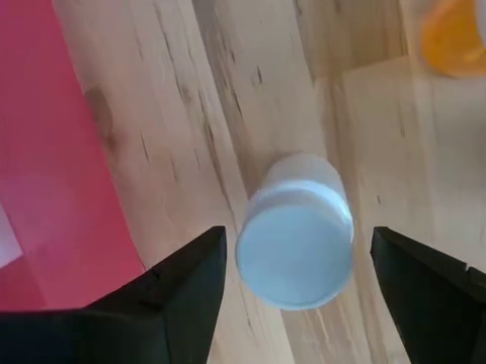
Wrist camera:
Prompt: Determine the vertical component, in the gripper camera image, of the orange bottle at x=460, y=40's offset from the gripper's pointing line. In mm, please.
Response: 62mm up

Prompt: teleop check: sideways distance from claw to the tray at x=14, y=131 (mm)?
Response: 104mm to the left

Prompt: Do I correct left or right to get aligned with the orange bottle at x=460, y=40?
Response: right

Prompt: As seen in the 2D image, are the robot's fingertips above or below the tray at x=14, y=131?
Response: below

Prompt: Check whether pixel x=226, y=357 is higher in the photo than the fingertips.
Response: no

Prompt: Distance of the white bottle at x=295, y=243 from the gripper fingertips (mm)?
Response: about 14mm

